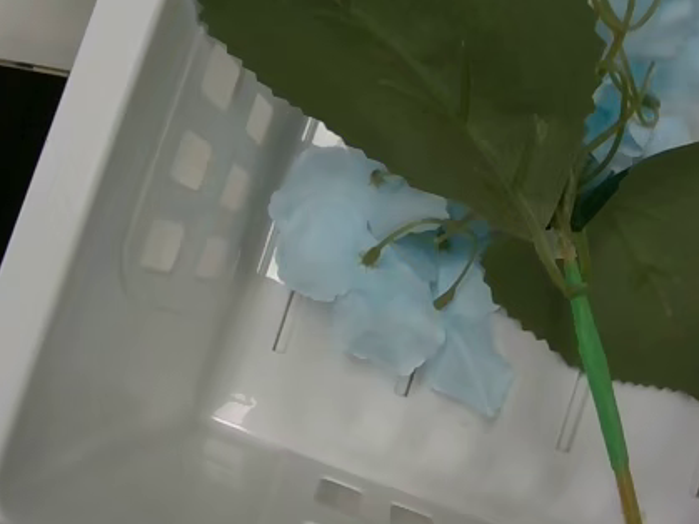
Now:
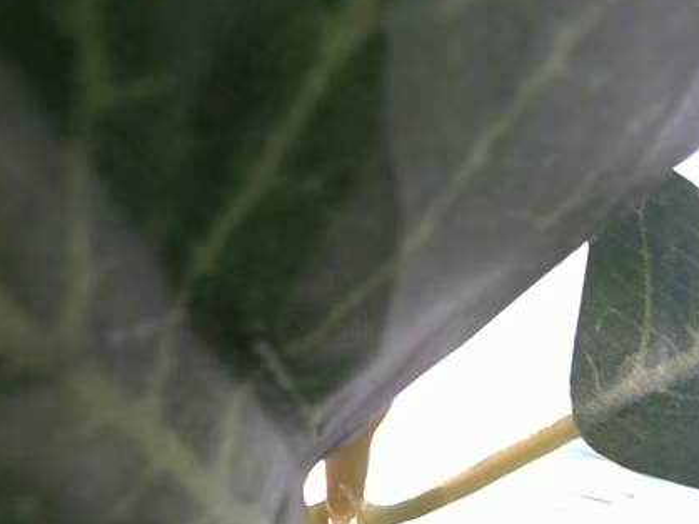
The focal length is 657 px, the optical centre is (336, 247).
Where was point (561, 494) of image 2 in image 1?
out of view
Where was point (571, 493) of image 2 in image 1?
out of view
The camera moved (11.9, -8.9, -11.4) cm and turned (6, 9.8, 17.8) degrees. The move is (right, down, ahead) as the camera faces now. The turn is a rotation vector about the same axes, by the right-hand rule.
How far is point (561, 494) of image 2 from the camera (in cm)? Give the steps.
Same point in image 1: out of view, so can't triangulate
Depth by eye ≈ 37.3 cm
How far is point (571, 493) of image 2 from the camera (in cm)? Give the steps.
Same point in image 1: out of view, so can't triangulate
Depth by eye ≈ 37.3 cm
